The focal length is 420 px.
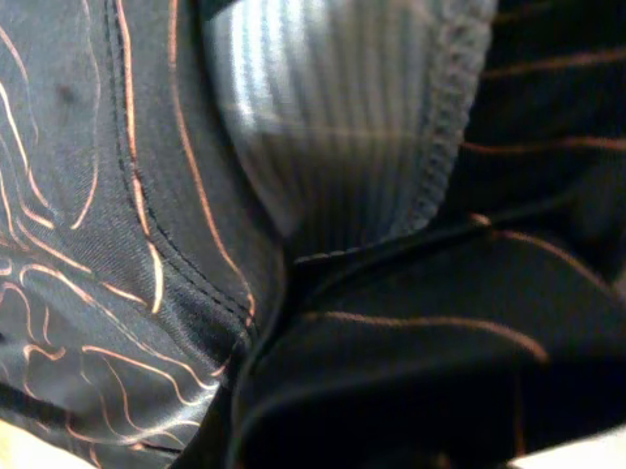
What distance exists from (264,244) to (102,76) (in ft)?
0.164

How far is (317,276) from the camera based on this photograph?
8.9 cm

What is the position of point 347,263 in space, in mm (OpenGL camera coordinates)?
(7, -6, -86)

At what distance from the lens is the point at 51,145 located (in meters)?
0.105

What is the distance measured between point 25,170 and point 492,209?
0.399 feet

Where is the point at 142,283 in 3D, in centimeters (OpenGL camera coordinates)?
(-4.4, -1.3, -10.5)

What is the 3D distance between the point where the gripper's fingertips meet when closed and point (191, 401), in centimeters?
4.6

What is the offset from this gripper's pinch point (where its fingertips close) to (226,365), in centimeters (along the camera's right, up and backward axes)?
(-1.4, 0.1, -1.2)

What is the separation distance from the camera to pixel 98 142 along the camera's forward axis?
3.71 inches

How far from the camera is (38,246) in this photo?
127mm

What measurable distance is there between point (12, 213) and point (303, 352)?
4.43 inches

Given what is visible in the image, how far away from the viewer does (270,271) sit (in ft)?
0.296

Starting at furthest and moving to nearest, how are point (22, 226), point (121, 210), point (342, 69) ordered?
point (22, 226) > point (121, 210) > point (342, 69)

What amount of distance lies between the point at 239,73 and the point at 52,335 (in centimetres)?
13.6

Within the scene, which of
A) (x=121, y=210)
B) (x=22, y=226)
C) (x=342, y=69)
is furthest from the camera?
(x=22, y=226)

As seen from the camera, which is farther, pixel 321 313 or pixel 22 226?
pixel 22 226

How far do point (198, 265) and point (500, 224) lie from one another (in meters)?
0.064

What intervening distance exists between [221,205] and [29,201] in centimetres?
7.3

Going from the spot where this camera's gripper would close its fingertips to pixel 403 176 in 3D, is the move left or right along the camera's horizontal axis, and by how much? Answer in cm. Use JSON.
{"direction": "right", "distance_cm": 2.4}

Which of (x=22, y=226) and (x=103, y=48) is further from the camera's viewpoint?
(x=22, y=226)

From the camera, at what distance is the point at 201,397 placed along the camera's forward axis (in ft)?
0.399

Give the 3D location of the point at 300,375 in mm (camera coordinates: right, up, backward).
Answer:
(-2, -23, -68)

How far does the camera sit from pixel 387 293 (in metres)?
0.078

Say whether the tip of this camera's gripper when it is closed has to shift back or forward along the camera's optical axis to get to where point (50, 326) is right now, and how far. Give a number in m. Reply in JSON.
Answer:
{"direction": "forward", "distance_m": 0.056}

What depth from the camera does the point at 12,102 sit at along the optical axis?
0.355 ft

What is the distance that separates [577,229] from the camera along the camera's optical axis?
0.261 feet

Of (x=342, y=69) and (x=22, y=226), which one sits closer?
(x=342, y=69)
